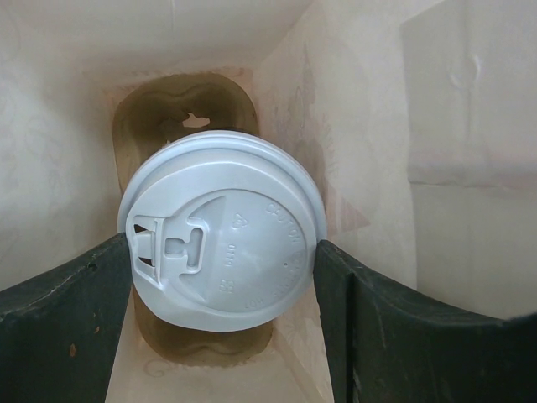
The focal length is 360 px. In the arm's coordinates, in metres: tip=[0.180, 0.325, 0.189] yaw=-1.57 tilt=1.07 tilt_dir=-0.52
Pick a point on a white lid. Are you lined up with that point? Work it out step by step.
White lid: pixel (221, 201)
Going straight down, the gripper lands at: (222, 243)
Error right in the picture ≈ -0.010 m
Error up in the picture ≈ 0.018 m
Picture right, in the arm's axes = (cos(yaw), sin(yaw)) = (cos(-1.57), sin(-1.57)) = (0.001, -1.000)
Picture up, in the arm's axes = (-sin(yaw), cos(yaw)) = (1.000, 0.001)
Move = error right * picture right + error up * picture up = -0.010 * (0.001, -1.000) + 0.018 * (1.000, 0.001) = (0.018, 0.010) m
Goal = tip + move = (0.180, 0.325) + (0.018, 0.010) = (0.198, 0.335) m
Length of the move = sqrt(0.018^2 + 0.010^2) = 0.021 m
Lined up (within 0.02 m)? 0.021 >= 0.02, so no
